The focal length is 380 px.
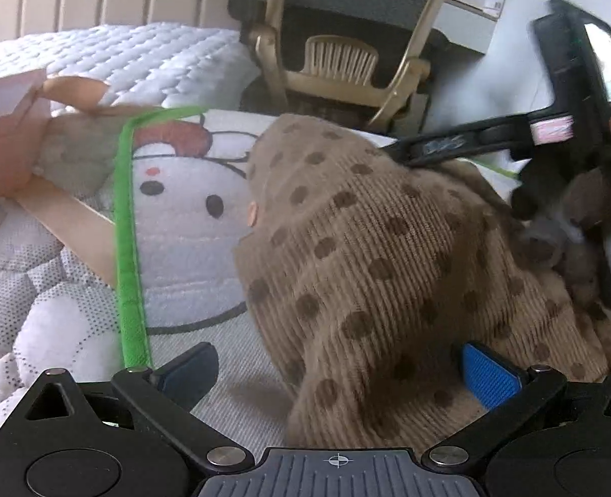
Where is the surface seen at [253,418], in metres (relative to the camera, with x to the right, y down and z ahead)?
(-0.022, 0.066, 0.136)

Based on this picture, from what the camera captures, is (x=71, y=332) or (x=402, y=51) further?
(x=402, y=51)

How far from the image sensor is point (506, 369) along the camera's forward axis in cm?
9.8

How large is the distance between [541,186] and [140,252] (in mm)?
233

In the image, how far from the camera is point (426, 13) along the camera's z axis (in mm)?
848

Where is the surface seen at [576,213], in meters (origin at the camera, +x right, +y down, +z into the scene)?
(0.145, -0.020, 0.164)

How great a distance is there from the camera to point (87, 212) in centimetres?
21.9

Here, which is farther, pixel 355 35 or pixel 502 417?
pixel 355 35

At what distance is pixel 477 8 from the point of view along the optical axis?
49.25 inches

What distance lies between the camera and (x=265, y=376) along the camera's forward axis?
152mm

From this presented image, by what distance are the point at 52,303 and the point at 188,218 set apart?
0.310 feet

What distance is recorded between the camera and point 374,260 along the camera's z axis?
131mm

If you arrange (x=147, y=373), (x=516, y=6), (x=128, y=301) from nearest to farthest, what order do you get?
(x=147, y=373) → (x=128, y=301) → (x=516, y=6)

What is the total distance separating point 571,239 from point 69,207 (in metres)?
0.32

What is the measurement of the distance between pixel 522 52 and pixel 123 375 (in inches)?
59.61

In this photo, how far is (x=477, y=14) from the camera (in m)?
1.22

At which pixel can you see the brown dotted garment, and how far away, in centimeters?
(386, 264), 13.1 centimeters

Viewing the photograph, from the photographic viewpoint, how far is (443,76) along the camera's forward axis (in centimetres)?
167.6
